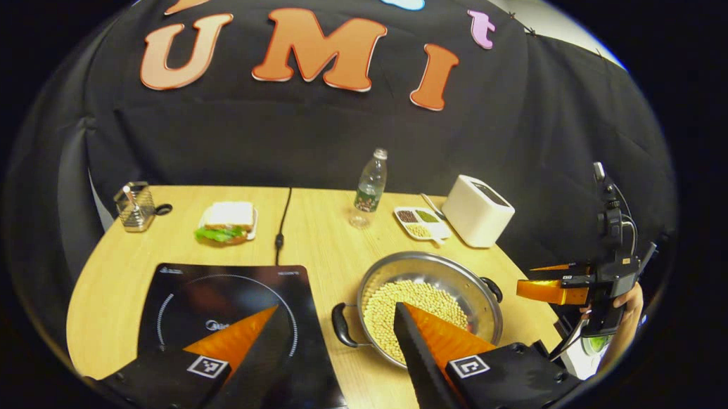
sensor-to-spot at pixel (x=288, y=228) distance: 50.3 centimetres
point-to-point distance the spot at pixel (x=491, y=69)–the spot at pixel (x=340, y=53): 55.3 centimetres
the spot at pixel (x=163, y=181) depth value: 56.8 centimetres
range offset the spot at pixel (x=491, y=69) behind the spot at pixel (x=340, y=53): 9.4 centimetres
camera range to the spot at pixel (x=416, y=343): 9.2 centimetres
estimated depth of the spot at pixel (x=191, y=117): 48.2 centimetres
